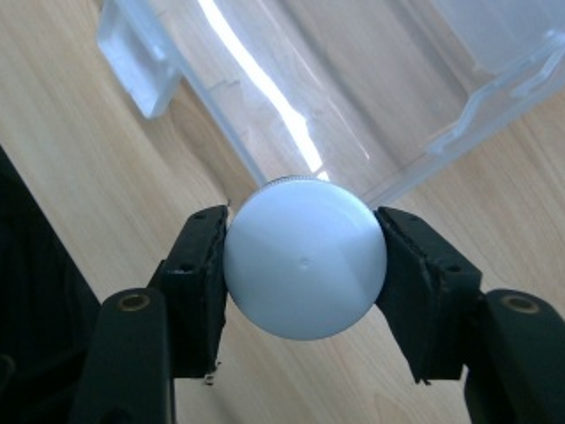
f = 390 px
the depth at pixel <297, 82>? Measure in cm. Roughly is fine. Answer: About 30 centimetres
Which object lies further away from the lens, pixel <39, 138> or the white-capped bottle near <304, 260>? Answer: Pixel <39, 138>
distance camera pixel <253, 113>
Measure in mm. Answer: About 297 millimetres
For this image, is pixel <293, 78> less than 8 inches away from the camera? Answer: No
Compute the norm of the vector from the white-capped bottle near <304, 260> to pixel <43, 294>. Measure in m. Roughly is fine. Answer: About 0.35 metres
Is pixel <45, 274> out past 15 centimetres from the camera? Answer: Yes
